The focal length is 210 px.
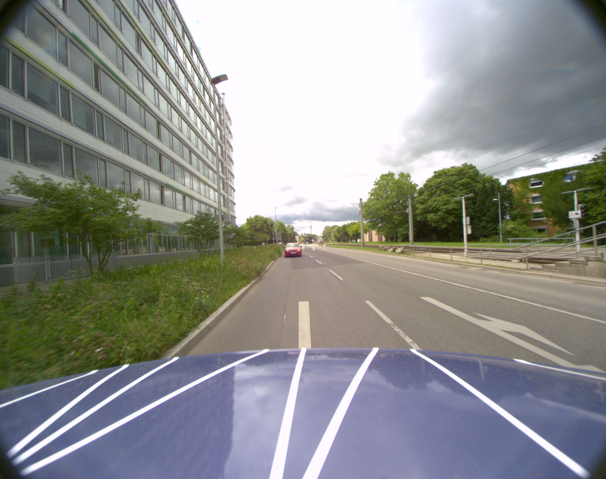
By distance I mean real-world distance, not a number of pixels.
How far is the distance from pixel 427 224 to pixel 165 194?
1930 inches

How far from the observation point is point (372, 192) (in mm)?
56020

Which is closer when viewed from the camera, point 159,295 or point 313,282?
point 159,295

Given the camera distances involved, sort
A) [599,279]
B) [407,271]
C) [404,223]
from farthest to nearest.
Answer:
[404,223] > [407,271] > [599,279]

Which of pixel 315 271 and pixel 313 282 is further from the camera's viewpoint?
pixel 315 271

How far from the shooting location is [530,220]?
3513 centimetres

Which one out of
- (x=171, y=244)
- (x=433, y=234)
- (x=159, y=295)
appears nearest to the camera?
(x=159, y=295)

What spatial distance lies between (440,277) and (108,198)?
1272cm

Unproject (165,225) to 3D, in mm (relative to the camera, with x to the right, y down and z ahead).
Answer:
(-14082, -1687, 21538)

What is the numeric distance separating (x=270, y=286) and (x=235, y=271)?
1427mm

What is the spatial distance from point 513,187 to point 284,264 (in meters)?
44.2

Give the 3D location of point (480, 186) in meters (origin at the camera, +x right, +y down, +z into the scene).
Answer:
(30.33, -9.51, 36.61)

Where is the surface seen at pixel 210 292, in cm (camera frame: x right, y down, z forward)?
(-242, 131, 550)

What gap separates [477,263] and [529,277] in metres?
5.31

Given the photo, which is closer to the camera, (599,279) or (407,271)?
(599,279)

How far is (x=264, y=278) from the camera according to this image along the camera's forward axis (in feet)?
30.6

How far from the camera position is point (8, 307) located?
176 inches

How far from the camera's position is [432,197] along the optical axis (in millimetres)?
43162

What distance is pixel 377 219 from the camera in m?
50.2

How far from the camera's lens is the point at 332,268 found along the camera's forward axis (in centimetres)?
1329

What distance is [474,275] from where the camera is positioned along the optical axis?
9.53m

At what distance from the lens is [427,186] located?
40821 millimetres

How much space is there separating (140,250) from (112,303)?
56.0 feet
